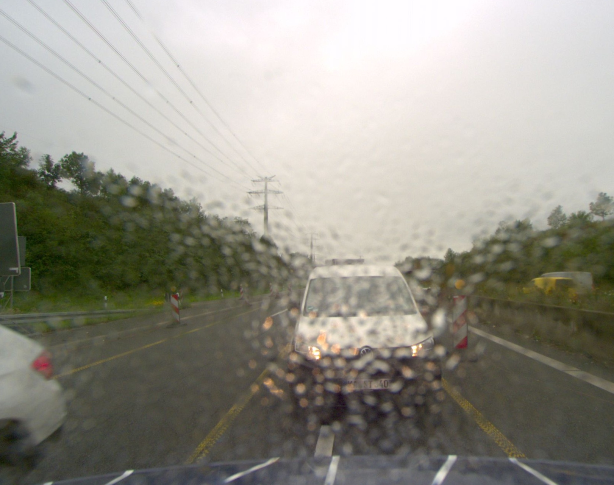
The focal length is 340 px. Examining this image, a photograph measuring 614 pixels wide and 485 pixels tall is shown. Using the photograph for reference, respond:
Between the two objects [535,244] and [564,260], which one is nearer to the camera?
[564,260]

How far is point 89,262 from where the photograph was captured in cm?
3105

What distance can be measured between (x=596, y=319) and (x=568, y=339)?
728 millimetres

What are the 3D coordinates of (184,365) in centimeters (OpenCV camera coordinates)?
(-252, 256, 713)

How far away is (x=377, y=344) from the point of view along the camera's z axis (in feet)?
12.1

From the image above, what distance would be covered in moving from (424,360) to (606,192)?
8483 centimetres

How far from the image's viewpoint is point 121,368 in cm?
708

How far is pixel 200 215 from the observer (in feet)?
243

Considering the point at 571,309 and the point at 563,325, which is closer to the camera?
the point at 563,325

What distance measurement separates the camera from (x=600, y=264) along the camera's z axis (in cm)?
4388

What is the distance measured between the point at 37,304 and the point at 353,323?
1139 inches

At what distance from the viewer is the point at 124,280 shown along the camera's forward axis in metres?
32.1

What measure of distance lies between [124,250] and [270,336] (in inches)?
1144

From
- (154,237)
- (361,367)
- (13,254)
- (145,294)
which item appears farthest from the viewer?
(154,237)

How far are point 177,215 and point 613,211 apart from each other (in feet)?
272

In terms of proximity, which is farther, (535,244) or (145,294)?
(535,244)

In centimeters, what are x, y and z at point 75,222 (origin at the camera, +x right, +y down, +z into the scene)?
(-1921, -146, 3115)

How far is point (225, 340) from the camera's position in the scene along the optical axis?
9.82 metres

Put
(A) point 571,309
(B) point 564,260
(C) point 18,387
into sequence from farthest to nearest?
(B) point 564,260, (A) point 571,309, (C) point 18,387

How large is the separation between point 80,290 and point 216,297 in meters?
12.7

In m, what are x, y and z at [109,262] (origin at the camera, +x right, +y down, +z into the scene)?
(-17.27, 1.97, 32.01)

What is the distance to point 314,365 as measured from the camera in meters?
3.45

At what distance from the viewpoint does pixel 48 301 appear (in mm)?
26361
